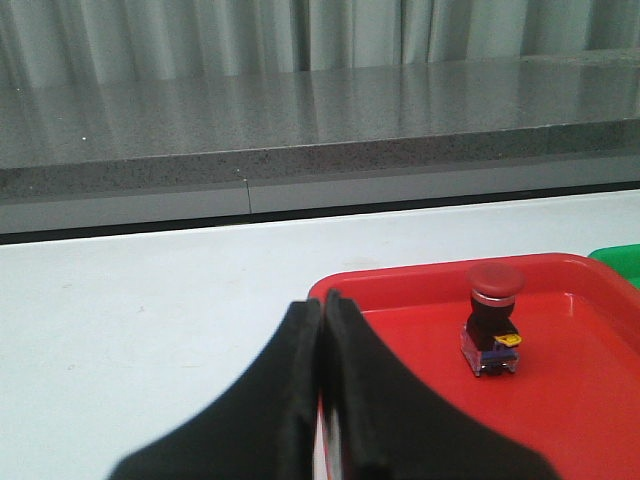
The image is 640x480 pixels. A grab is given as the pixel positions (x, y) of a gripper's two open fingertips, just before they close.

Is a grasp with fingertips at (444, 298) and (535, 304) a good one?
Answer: Yes

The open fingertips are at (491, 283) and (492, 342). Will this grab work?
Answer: Yes

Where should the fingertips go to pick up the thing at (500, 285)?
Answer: [[448, 305], [536, 321]]

